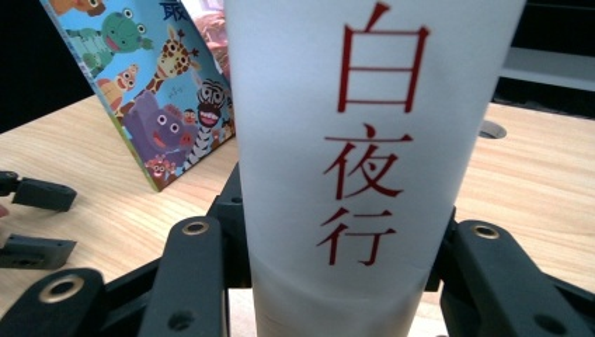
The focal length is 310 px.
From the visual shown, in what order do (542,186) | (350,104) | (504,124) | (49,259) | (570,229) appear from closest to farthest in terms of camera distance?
(350,104) < (49,259) < (570,229) < (542,186) < (504,124)

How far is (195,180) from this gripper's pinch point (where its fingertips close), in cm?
23.1

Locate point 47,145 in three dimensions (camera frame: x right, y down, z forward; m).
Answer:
(-0.304, -0.028, 0.369)

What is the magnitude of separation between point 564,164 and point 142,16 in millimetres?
451

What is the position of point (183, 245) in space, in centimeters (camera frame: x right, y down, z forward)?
(-2.4, 1.7, 6.6)

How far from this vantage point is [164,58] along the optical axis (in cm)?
28.5

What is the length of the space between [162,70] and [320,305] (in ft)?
0.919

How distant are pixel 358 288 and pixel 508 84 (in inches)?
85.73

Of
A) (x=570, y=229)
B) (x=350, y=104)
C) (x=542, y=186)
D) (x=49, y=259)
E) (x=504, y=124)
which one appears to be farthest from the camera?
(x=504, y=124)

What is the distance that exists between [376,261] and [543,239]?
27.0cm

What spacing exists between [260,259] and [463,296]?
48 millimetres

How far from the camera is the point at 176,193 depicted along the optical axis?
0.299m

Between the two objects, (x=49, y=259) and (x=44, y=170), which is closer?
(x=49, y=259)

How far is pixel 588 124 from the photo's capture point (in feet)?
1.310

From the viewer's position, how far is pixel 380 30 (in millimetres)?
39

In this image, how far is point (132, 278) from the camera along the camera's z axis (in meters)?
0.064

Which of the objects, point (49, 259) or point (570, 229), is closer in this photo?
point (49, 259)

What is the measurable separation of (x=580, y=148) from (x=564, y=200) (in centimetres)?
11.8

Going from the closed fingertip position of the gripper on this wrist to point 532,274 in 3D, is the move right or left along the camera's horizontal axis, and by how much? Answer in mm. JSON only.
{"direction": "right", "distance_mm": 36}

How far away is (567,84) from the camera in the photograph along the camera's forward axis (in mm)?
1479

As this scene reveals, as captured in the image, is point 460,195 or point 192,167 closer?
point 460,195

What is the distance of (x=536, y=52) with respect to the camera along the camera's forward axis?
4.963 ft

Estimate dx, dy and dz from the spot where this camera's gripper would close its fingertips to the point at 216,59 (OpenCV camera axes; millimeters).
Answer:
(-78, -102, 154)

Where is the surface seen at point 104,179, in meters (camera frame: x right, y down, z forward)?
(-0.200, 0.011, 0.316)

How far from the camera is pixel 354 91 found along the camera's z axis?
0.143 ft

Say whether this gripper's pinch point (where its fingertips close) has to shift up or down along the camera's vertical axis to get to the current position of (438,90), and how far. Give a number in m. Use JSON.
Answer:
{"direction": "up", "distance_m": 0.018}

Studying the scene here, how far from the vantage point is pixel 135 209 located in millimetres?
281
